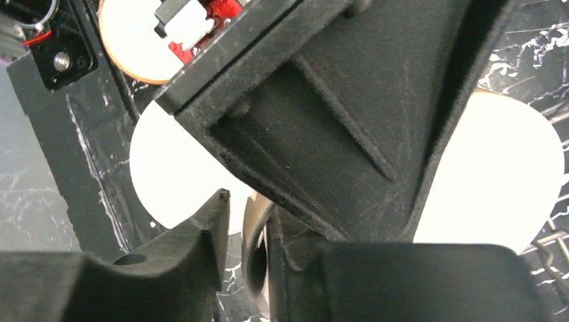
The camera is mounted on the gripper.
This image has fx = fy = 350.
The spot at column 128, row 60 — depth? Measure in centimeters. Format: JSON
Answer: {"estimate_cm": 28.1}
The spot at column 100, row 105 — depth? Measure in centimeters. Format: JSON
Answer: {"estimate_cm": 38.2}
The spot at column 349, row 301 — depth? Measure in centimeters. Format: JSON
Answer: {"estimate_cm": 3.9}
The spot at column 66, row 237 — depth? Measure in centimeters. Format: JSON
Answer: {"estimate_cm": 39.3}
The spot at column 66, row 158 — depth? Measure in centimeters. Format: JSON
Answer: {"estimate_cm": 38.8}
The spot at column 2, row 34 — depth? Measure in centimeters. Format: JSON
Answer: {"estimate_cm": 39.6}
